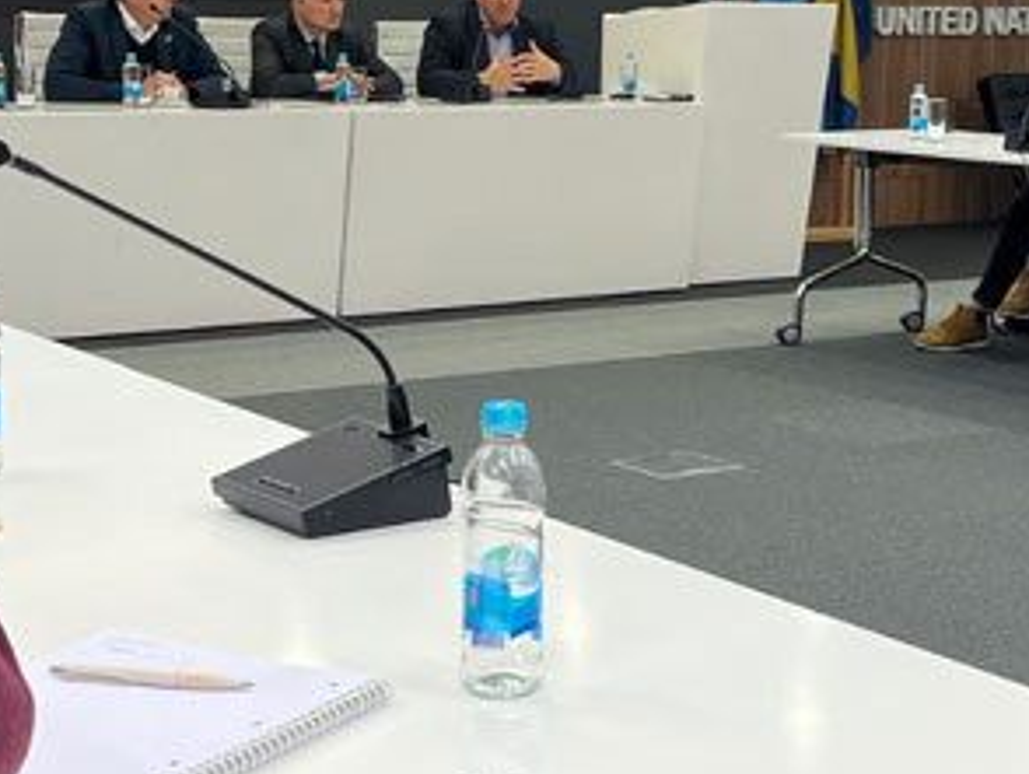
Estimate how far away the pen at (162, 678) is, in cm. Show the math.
Edges: (49, 673), (248, 685)
True size across the line of sight ≈ 14.5 cm
Size in the image = √((248 - 49)² + (685 - 673)²) = 199 px
Focal length ≈ 2080 px
Depth = focal length × true size / size in the image = 2080 × 14.5 / 199 = 151.6 cm
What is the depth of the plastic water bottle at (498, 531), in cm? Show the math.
Edges: (503, 398), (503, 700)
True size across the line of sight ≈ 22.1 cm
Size in the image = 700 - 398 = 302 px
Depth = focal length × true size / size in the image = 2080 × 22.1 / 302 = 152.2 cm
